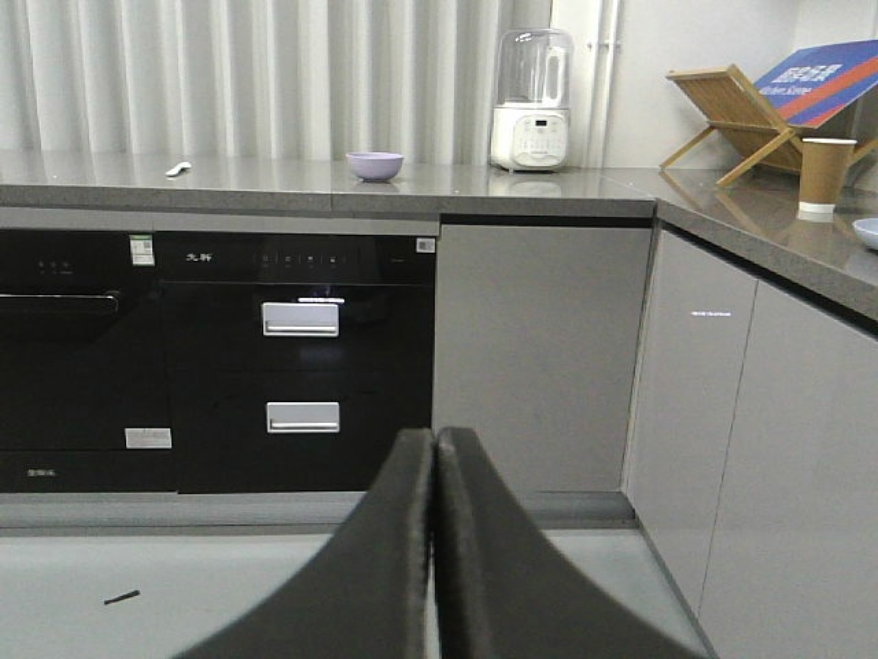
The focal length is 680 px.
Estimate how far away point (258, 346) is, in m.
1.522
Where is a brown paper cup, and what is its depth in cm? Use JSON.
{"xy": [826, 176], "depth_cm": 127.8}
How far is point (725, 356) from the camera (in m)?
1.135
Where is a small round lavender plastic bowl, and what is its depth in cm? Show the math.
Location: (375, 165)
Edges: (350, 166), (401, 166)
Span in the image = 401 - 350 = 51 px
Real span ≈ 11.5 cm
Distance = focal length · real span / span in the image = 680 · 11.5 / 51 = 153.3 cm
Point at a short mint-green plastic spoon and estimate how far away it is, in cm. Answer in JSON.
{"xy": [176, 168], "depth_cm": 162.3}
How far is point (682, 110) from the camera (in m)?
2.034
